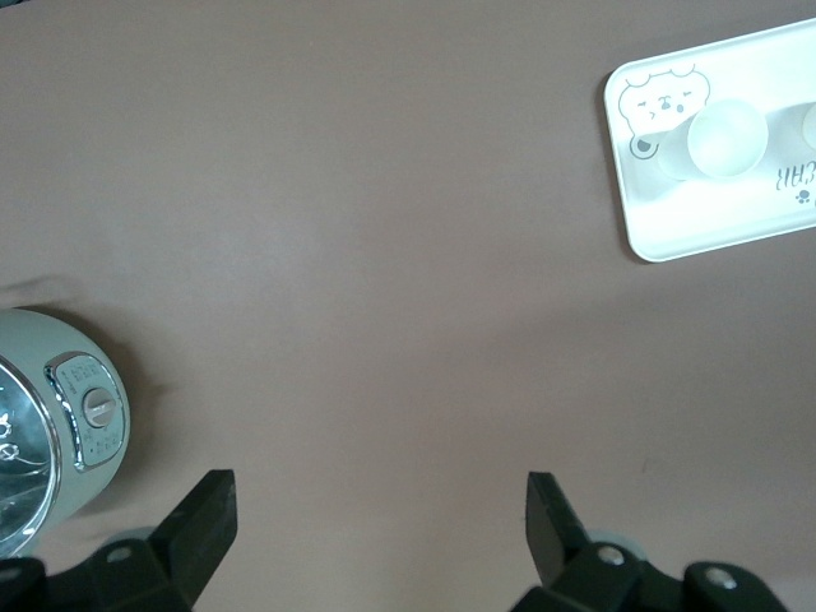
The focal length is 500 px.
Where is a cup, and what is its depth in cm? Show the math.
Location: (721, 143)
Endpoints: (712, 103), (712, 177)
Size in the image = 177 - 103 = 74 px
Actual size ≈ 7.3 cm
Depth = focal length × actual size / size in the image = 500 × 7.3 / 74 = 49.3 cm
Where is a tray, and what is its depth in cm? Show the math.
Location: (763, 69)
Endpoints: (703, 47), (747, 239)
Size in the image = √((747 - 703)² + (239 - 47)²) = 197 px
Actual size ≈ 22.1 cm
Depth = focal length × actual size / size in the image = 500 × 22.1 / 197 = 56.1 cm
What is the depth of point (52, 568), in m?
0.616
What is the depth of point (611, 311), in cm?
57.8
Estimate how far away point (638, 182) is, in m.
0.558
